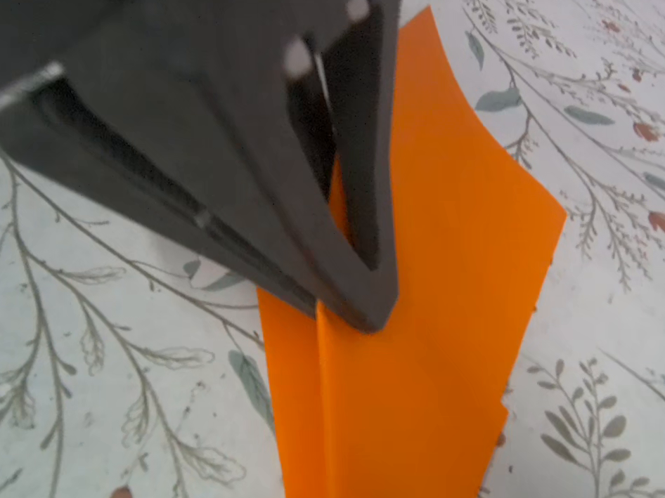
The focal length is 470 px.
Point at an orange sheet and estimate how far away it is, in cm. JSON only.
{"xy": [405, 389], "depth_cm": 12.5}
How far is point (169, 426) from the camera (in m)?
0.120
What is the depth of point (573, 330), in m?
0.169
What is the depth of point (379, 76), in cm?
9.4
